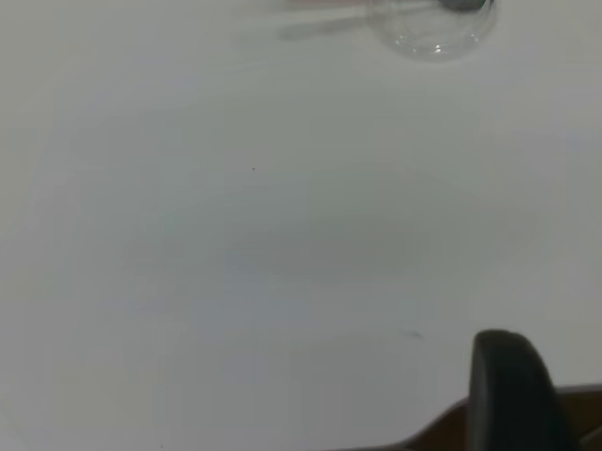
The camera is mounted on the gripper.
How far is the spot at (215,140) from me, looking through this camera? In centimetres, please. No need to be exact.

Approx. 53 centimetres.

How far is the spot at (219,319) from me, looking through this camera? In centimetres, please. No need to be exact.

Approx. 49 centimetres.

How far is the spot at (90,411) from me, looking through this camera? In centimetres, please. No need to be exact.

Approx. 47 centimetres.

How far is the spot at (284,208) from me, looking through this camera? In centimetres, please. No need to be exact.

Approx. 51 centimetres.

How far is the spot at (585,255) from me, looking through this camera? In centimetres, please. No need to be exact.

Approx. 49 centimetres.

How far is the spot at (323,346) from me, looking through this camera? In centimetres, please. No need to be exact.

Approx. 48 centimetres.

